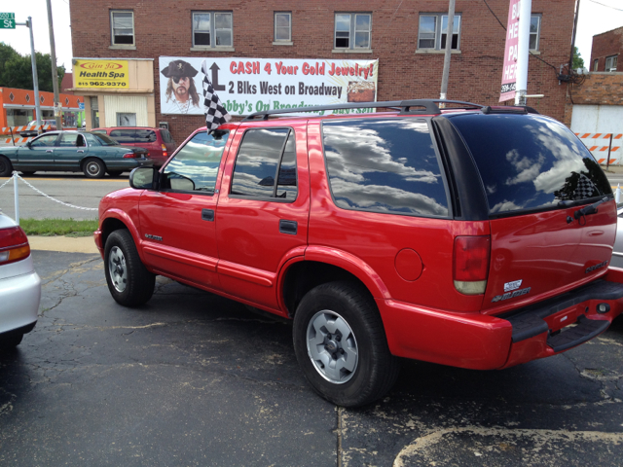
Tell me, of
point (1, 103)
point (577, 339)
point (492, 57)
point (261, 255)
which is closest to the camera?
point (577, 339)

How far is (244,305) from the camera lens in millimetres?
5363

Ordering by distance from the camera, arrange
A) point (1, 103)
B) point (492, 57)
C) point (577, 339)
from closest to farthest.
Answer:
point (577, 339) → point (492, 57) → point (1, 103)

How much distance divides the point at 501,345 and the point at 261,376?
5.86 feet

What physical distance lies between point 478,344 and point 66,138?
18.3 m

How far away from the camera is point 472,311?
2756 millimetres

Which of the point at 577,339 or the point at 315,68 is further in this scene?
the point at 315,68

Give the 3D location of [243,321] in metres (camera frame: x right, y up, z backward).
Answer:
(-0.63, -0.82, -4.93)

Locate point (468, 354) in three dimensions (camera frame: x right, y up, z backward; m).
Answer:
(0.82, -0.64, -2.76)

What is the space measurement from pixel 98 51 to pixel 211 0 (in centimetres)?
577

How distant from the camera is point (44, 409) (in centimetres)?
335

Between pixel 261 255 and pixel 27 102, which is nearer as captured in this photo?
pixel 261 255

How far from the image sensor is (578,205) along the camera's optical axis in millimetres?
3281

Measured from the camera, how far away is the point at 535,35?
76.2ft

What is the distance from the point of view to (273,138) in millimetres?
3844

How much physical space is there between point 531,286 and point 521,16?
10.3 metres

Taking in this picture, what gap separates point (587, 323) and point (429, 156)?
5.06 ft

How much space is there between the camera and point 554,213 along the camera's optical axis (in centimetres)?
306

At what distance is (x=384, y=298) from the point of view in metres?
3.00

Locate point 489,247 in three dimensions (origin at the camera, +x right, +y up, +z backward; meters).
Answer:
(0.91, -0.07, -2.70)

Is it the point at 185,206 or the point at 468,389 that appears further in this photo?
the point at 185,206

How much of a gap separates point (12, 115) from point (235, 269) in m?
64.3

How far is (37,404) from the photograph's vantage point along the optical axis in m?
3.41
